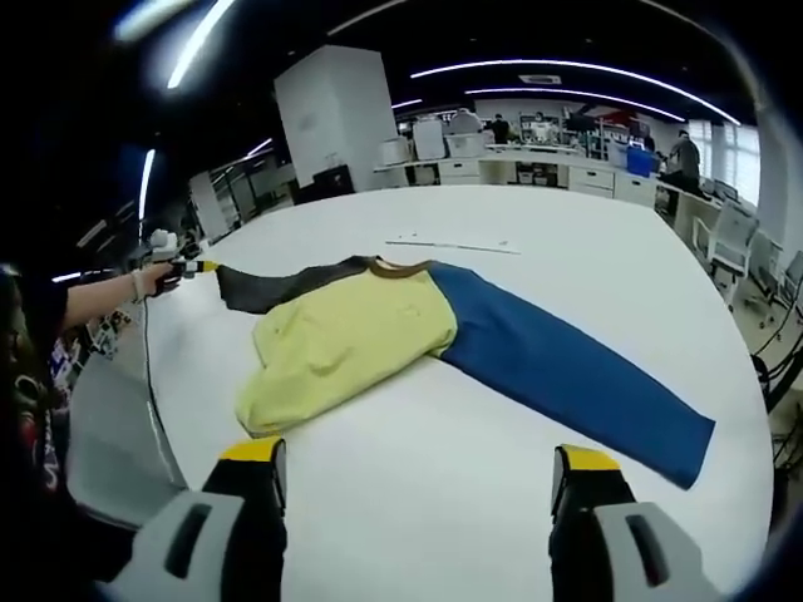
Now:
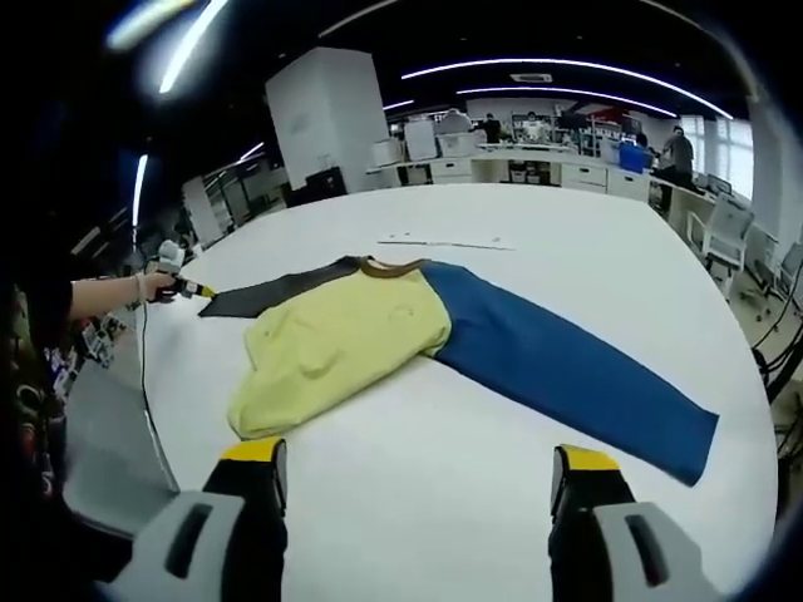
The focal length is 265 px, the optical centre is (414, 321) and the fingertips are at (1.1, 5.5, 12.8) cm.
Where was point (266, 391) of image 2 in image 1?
[275, 388]
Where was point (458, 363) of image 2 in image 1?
[464, 363]
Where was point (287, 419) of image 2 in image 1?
[296, 415]
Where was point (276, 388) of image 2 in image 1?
[285, 384]
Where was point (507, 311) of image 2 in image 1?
[512, 314]
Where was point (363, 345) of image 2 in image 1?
[371, 344]
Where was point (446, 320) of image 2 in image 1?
[452, 322]
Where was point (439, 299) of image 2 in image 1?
[446, 300]
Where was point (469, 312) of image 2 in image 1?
[475, 315]
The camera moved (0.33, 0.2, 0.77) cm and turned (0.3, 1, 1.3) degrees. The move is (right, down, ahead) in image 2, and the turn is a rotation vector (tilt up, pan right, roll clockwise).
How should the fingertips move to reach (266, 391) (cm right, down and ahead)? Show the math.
In image 1: (275, 388)
Lens distortion: too large to triangulate
Depth ≈ 21.7 cm
Right of the camera ≈ -14.1 cm
Down from the camera ≈ 6.7 cm
From the fingertips = (right, down, depth) − fingertips = (-14.1, 6.7, 21.7) − (1.1, 5.5, 12.8) = (-15.2, 1.2, 8.9) cm
Between the fingers? no
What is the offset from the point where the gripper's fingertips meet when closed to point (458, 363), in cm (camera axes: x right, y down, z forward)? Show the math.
In image 1: (464, 363)
Lens distortion: small
With the camera's turn undone = (464, 363) rotated by (-0.3, -1, -1.3) degrees = (460, 363)
Parallax in x = 460 − 458 = 2 px, too small to triangulate
Depth ≈ 24.9 cm
Right of the camera = (x − centre x) × depth ÷ focal length = (458 − 414) × 24.9 ÷ 265 = 4.1 cm
Down from the camera = (y − centre y) × depth ÷ focal length = (363 − 321) × 24.9 ÷ 265 = 3.9 cm
From the fingertips = (right, down, depth) − fingertips = (4.1, 3.9, 24.9) − (1.1, 5.5, 12.8) = (3.0, -1.6, 12.1) cm
Between the fingers? no
